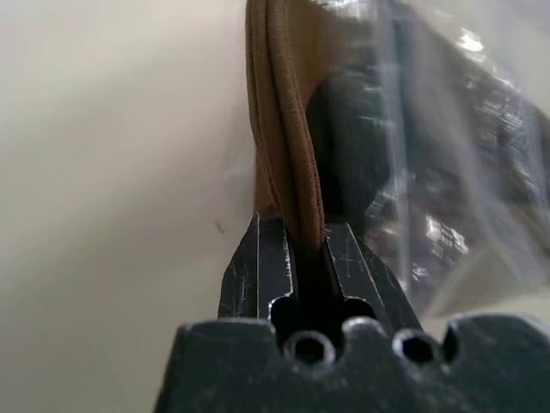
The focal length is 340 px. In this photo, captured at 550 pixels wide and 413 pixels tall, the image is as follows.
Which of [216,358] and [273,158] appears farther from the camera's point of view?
[273,158]

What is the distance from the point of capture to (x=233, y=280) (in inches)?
2.62

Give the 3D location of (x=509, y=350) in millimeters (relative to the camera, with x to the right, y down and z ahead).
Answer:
(37, 23, 52)

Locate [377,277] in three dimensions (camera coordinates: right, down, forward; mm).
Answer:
(21, 14, 67)

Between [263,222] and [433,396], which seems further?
[263,222]

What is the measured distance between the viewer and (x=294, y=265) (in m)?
0.067

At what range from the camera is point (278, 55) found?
76mm

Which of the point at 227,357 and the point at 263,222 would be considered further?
the point at 263,222

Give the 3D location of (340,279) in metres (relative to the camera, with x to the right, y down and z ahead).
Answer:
(0.014, 0.014, 0.065)

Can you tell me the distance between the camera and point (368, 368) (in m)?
0.053

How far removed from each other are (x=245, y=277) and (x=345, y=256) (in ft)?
0.069

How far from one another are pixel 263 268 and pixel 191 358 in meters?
0.021

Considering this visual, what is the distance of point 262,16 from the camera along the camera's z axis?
0.259 feet

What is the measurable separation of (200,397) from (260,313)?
0.65 inches

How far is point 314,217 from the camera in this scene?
0.242 feet

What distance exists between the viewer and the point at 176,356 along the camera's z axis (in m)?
0.054

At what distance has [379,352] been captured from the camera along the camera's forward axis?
0.056 m

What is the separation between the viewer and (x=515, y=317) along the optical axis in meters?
0.058

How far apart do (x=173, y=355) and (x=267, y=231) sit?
3.1cm

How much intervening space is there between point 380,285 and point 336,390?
0.023m
